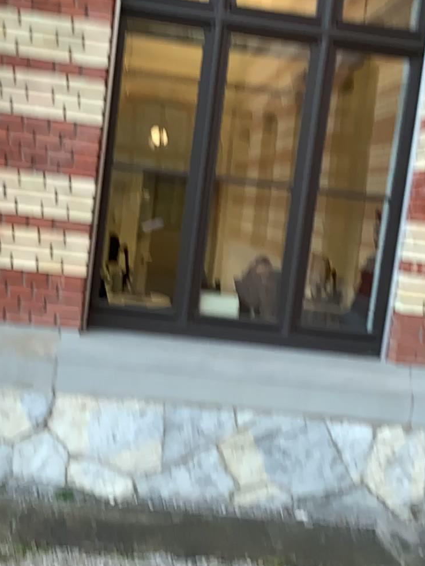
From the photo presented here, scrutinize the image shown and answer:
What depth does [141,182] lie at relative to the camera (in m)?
4.99

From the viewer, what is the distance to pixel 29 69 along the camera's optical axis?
4.62 m

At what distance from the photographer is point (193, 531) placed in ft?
14.6

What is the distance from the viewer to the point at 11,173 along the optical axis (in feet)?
15.2

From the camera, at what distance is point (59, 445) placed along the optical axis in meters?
4.69

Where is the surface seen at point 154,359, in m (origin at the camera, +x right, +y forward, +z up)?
(-0.30, 4.73, -0.39)

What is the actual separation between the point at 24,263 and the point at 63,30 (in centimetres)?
119

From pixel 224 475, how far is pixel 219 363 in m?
0.60

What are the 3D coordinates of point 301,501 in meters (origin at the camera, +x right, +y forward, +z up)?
(0.47, 4.83, -1.16)

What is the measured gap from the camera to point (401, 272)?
4.91 meters

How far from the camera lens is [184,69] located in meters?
4.94

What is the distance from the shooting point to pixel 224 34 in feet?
16.2

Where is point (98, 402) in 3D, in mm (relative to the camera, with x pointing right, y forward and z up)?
(-586, 4690, -613)

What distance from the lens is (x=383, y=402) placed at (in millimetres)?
4853
